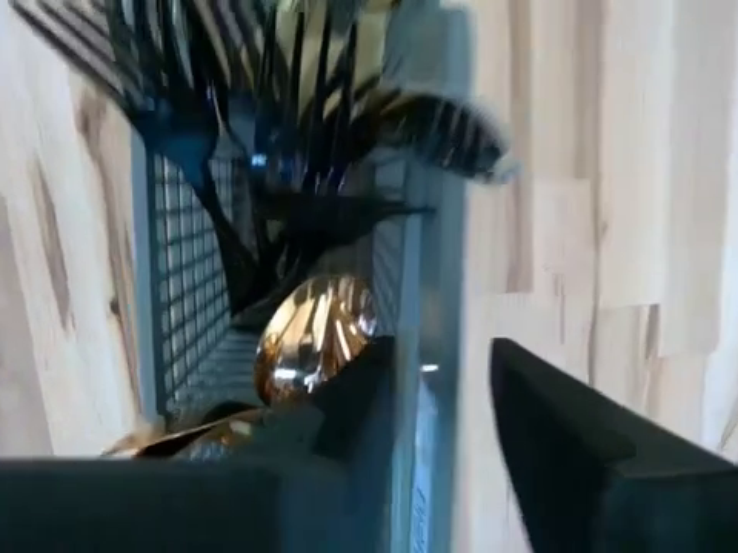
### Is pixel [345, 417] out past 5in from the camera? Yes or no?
no

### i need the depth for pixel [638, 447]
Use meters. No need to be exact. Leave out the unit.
0.06

